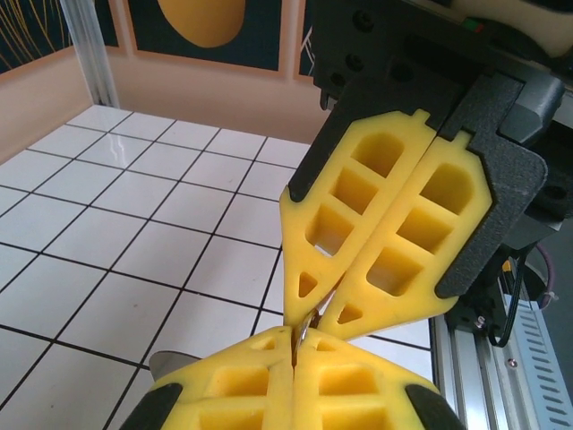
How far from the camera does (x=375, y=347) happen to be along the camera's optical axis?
0.395 metres

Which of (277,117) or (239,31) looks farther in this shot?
(277,117)

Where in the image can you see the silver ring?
[308, 322]

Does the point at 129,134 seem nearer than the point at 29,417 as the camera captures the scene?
No

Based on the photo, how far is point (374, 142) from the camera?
9.4cm

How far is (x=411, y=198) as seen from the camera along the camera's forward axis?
0.288 feet

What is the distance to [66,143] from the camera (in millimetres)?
655

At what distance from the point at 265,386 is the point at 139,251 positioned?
446 mm

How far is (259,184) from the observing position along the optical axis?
0.600 meters

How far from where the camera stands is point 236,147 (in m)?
0.683

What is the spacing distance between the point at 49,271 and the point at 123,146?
0.299 metres

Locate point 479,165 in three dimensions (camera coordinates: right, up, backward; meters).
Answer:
(0.047, 0.013, -0.085)

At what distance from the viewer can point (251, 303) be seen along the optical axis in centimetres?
42.7

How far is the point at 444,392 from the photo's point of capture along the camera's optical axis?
0.362 meters

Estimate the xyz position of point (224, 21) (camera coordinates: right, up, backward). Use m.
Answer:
(-0.115, 0.369, -0.665)

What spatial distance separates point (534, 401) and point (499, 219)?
15.54 inches

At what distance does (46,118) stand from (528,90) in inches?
32.50

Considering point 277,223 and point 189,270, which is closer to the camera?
point 189,270
